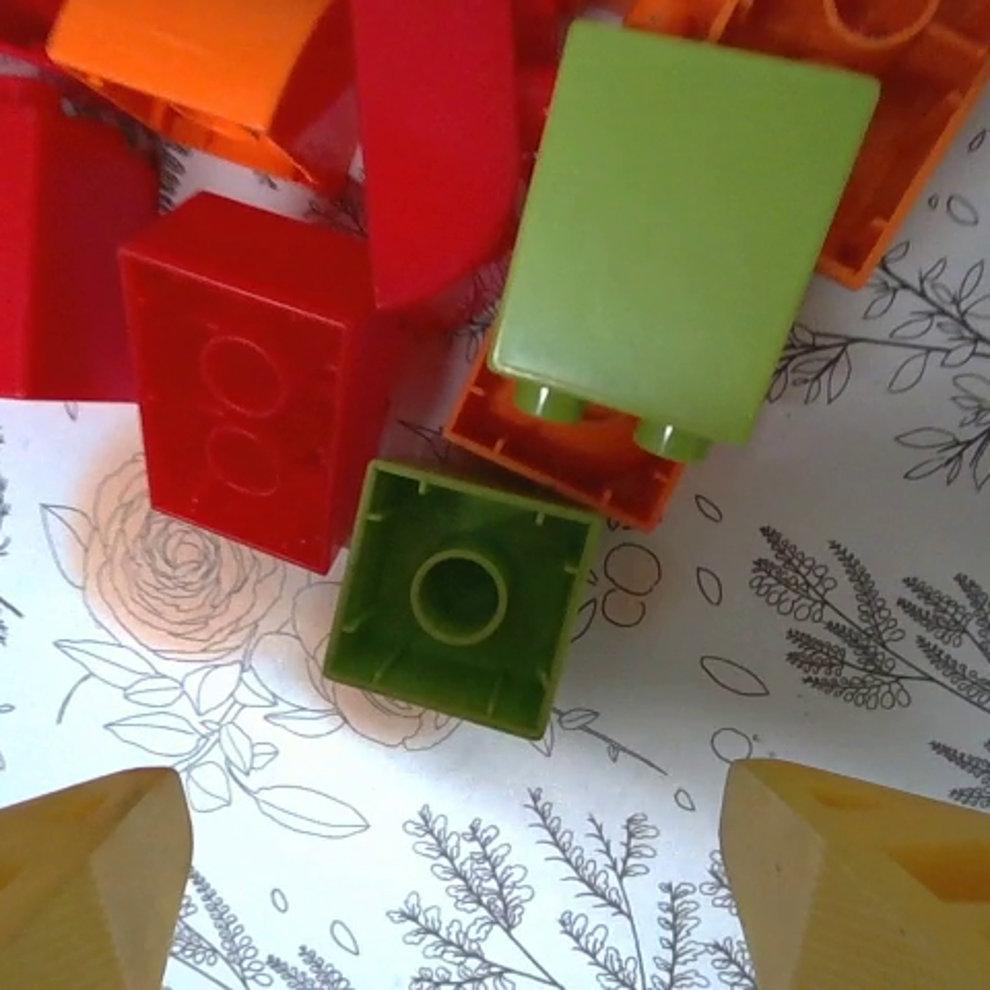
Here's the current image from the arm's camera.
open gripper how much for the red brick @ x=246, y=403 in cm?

Something like 3.6 cm.

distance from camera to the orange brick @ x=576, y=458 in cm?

About 11.1 cm.

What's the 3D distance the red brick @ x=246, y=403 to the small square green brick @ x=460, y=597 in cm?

roughly 4.1 cm

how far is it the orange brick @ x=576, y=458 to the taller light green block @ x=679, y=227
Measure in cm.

Estimated: 3.5 cm.

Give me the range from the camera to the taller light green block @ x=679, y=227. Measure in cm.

It's 8.6 cm away.

